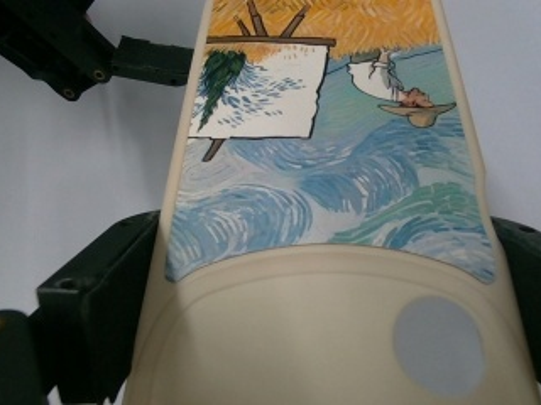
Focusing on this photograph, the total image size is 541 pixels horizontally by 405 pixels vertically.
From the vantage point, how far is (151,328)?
6.8 centimetres

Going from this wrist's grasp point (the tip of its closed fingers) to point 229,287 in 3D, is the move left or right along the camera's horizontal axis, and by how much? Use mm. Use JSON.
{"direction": "left", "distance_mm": 20}

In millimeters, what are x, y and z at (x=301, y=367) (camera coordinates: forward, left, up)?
(61, -5, -28)

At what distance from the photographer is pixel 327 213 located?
0.240ft

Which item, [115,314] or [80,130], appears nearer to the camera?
[115,314]

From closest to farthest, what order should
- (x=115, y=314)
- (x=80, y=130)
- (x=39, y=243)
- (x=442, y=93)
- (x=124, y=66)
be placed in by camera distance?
(x=115, y=314) → (x=442, y=93) → (x=124, y=66) → (x=39, y=243) → (x=80, y=130)

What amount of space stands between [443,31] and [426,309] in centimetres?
7.2

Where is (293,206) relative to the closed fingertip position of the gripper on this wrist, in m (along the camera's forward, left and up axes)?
(-0.038, 0.008, 0.006)

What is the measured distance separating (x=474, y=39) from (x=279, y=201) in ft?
0.758

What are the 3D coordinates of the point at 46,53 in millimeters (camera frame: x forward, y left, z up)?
(170, 102, 69)

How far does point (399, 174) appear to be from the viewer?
75 mm

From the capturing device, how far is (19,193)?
0.722 feet

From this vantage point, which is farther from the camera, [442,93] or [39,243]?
[39,243]

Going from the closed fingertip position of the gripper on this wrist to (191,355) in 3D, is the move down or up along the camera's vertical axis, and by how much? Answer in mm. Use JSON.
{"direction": "down", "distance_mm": 20}

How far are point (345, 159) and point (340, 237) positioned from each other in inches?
0.69

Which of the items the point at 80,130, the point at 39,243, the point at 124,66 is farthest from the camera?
the point at 80,130

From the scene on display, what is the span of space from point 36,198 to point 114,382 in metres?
0.194

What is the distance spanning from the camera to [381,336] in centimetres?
6.3

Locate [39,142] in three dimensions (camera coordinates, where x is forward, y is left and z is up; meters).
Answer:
(0.234, 0.145, 0.038)

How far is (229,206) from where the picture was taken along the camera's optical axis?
0.249ft

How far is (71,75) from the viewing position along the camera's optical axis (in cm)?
18.0

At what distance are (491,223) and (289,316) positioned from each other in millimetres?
45

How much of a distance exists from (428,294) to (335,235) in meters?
0.020

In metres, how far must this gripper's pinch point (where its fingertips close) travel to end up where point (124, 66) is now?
0.124

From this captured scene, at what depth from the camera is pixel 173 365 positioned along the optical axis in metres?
0.064

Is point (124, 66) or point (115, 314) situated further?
point (124, 66)

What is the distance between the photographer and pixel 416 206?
2.84 inches
